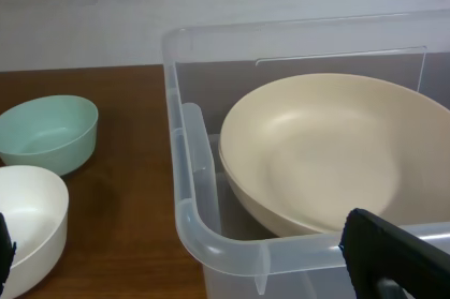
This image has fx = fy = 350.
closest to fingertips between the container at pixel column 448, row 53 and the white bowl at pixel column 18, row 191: the white bowl
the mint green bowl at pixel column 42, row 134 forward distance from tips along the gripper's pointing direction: 30 cm
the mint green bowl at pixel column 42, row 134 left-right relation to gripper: left
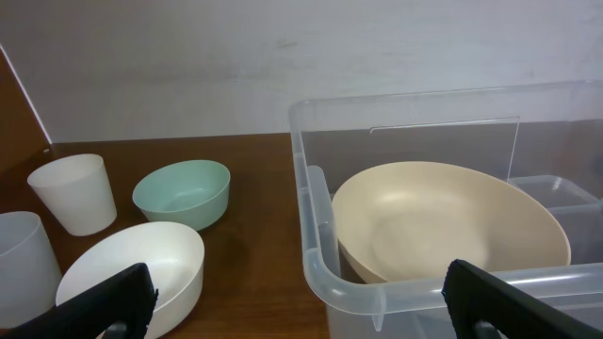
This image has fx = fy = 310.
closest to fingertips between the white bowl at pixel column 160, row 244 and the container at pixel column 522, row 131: the white bowl
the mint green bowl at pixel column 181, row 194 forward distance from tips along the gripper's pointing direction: 30 cm
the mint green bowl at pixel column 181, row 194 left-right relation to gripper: left
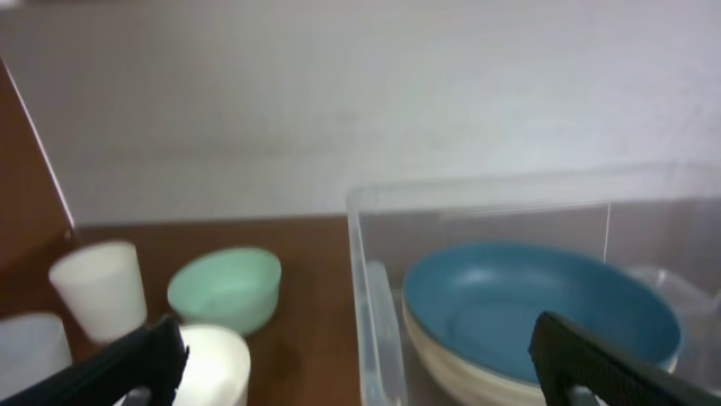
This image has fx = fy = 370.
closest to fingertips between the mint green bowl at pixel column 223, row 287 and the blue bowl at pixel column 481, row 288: the blue bowl
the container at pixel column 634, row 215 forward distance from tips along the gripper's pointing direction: 29 cm
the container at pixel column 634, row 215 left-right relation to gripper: right
